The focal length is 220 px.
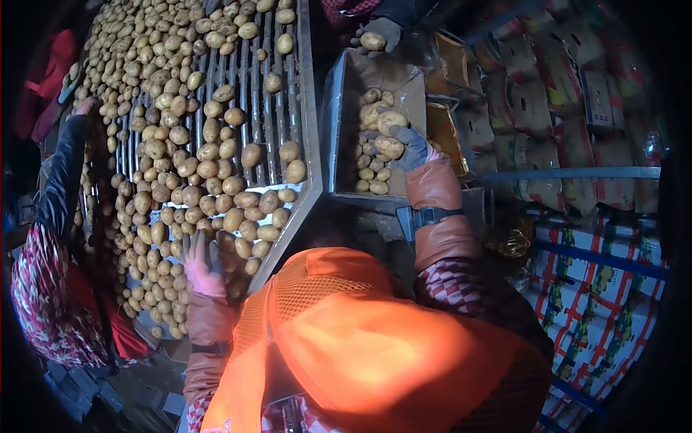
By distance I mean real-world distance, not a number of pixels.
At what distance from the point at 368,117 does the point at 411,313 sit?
0.358 meters

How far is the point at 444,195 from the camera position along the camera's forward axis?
35.6 cm

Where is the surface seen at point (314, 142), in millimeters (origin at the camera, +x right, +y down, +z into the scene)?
(-52, -146, 470)

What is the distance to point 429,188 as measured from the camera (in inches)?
14.49

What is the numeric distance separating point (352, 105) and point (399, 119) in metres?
0.340

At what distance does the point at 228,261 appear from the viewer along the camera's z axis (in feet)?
1.575

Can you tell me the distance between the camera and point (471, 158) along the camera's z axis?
1288mm

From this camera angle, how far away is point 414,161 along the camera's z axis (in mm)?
384

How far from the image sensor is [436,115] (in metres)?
0.970

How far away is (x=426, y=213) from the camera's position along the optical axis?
1.249 ft

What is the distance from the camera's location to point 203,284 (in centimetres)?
36.4

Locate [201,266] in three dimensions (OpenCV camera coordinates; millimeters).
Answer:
(-272, 114, 369)

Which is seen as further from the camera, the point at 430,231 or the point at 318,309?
the point at 430,231

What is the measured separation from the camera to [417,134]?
0.368 meters

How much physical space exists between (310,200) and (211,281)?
27.4 cm

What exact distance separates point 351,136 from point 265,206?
352 mm

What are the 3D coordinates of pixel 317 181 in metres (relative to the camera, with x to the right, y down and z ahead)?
(-0.045, -0.060, 0.481)

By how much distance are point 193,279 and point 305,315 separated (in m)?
0.294

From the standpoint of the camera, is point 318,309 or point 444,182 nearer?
point 318,309

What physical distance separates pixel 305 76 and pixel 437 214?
0.412m
